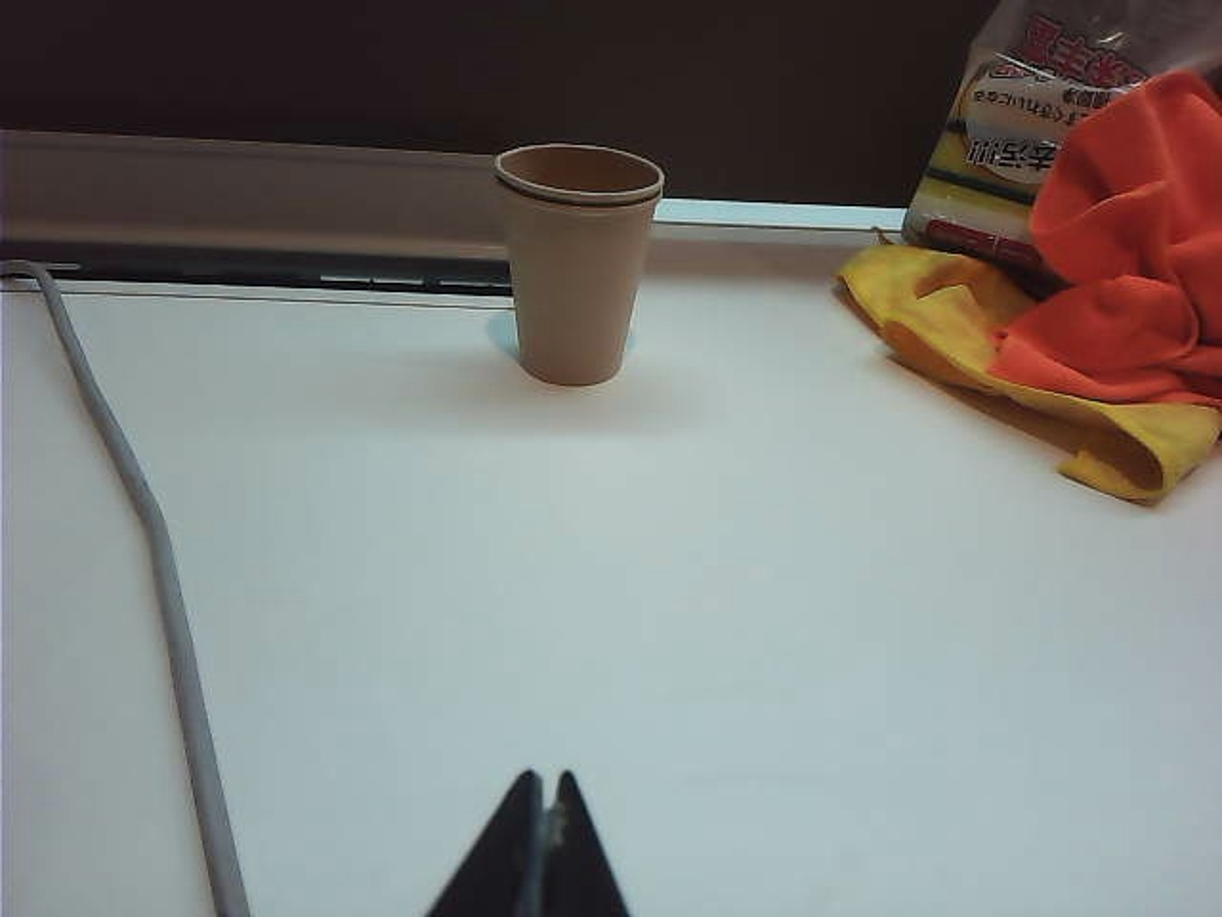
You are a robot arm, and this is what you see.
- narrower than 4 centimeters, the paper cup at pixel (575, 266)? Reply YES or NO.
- NO
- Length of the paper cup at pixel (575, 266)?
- About 11.5 centimeters.
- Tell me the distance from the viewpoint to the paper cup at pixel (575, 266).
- The depth is 39.0 centimeters.
